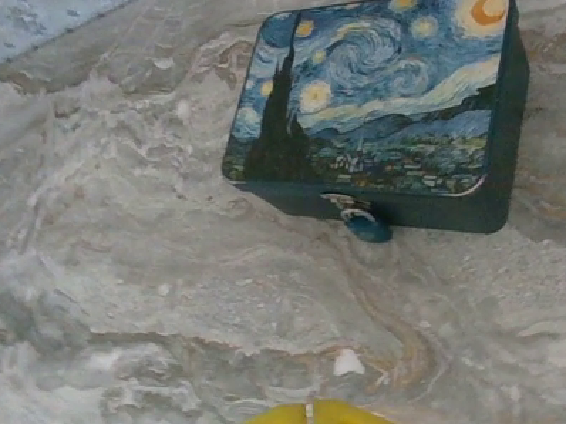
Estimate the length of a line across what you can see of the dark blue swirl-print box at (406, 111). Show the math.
Physical span ≈ 18.6 cm
Edges: (235, 116), (523, 108)
Span in the image = sqrt((523 - 235)^2 + (116 - 108)^2) = 288 px
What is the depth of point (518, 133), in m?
0.351
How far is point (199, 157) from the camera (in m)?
0.491
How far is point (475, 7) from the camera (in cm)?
31.4
